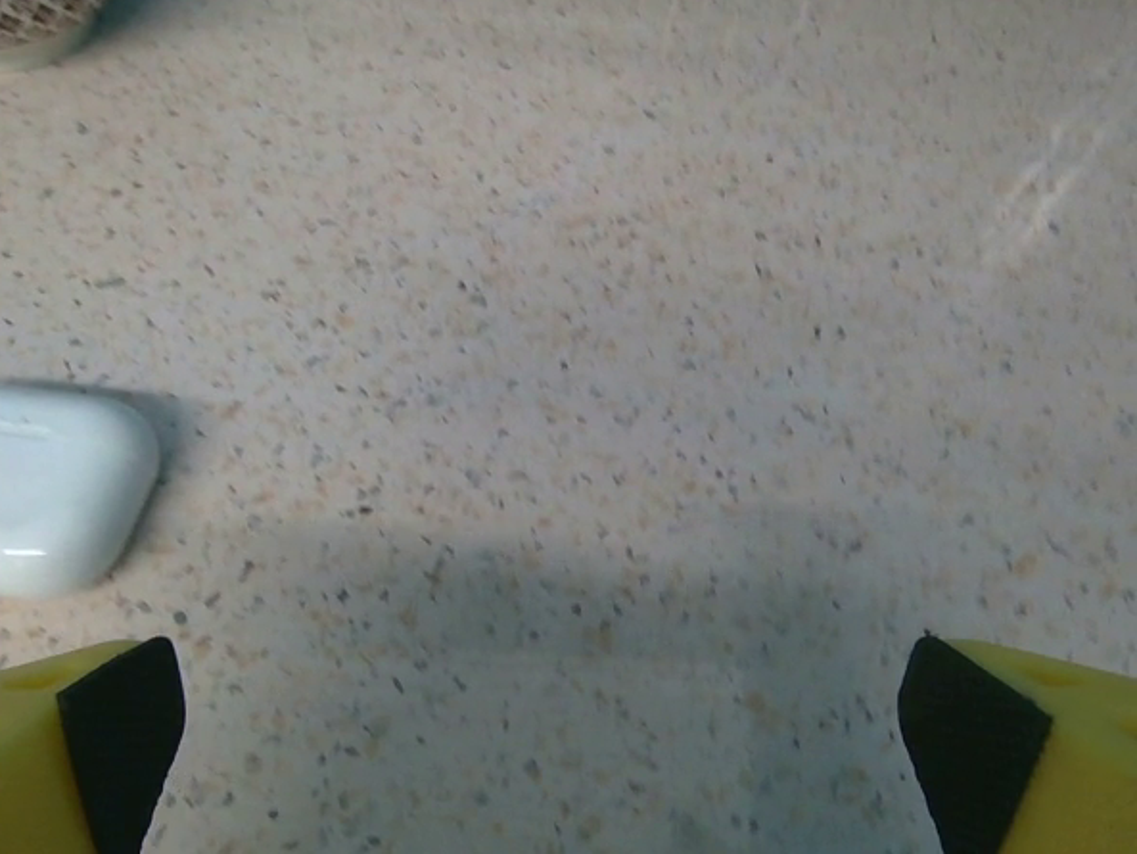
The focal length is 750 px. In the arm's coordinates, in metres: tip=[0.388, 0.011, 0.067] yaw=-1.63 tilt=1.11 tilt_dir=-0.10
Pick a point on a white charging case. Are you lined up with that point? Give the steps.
White charging case: at (16, 490)
Spot straight below the gripper: (516, 775)
Gap right in the picture ≈ -0.099 m
Gap up in the picture ≈ 0.046 m
Picture right, in the arm's axes = (cos(yaw), sin(yaw)) = (cos(-1.63), sin(-1.63)) = (-0.059, -0.998)
Picture up, in the arm's axes = (-sin(yaw), cos(yaw)) = (0.998, -0.059)
Move = gap right · picture right + gap up · picture up = -0.099 · (-0.059, -0.998) + 0.046 · (0.998, -0.059) = (0.052, 0.096) m
New position = tip + move = (0.388, 0.011) + (0.052, 0.096) = (0.440, 0.107) m
Distance to move = √(0.052² + 0.096²) = 0.109 m
Lined up (within 0.02 m)? 0.109 ≥ 0.02, so no
